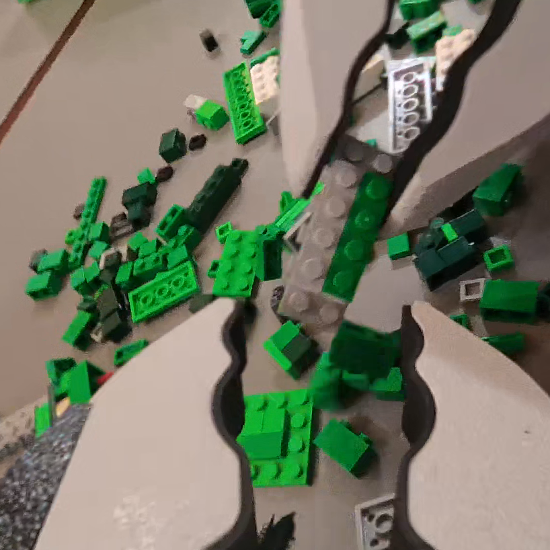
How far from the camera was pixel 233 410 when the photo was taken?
0.331ft

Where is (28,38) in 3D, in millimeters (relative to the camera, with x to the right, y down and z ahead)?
(-220, -209, 553)

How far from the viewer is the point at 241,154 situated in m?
0.280

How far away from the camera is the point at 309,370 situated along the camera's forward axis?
18.5 centimetres

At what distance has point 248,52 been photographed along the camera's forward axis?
331 millimetres

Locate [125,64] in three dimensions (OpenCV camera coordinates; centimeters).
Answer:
(-10.0, -14.1, 41.1)

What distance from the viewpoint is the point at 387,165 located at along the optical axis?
13.9 cm

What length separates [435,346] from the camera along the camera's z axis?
0.105 metres

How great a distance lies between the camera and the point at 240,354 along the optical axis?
118 mm

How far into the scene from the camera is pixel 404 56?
0.261m

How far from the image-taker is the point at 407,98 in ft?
0.715
